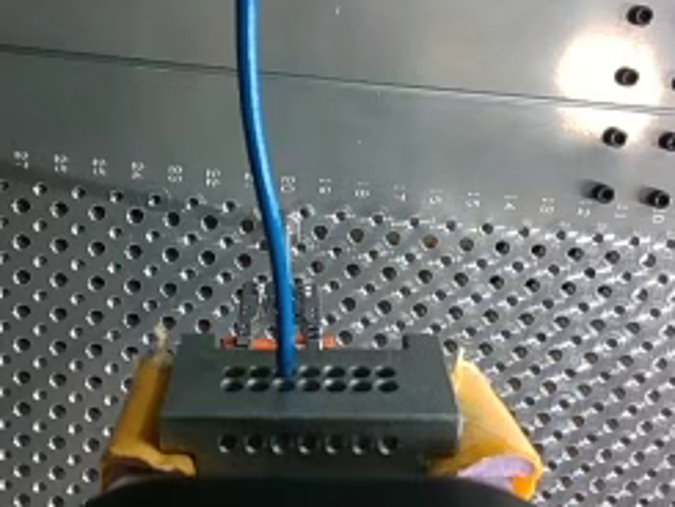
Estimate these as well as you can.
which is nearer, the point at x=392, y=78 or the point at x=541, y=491 The point at x=392, y=78
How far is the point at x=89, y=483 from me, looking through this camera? Approx. 48.5 centimeters
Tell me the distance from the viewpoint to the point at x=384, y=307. Approx. 46.6 centimeters
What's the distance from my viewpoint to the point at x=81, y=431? Approx. 47.4 centimeters
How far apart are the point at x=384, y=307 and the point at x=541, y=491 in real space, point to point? Approx. 15.2 centimeters
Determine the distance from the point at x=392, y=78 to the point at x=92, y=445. Approx. 27.1 centimeters
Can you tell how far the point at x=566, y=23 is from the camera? Approx. 42.5 centimeters
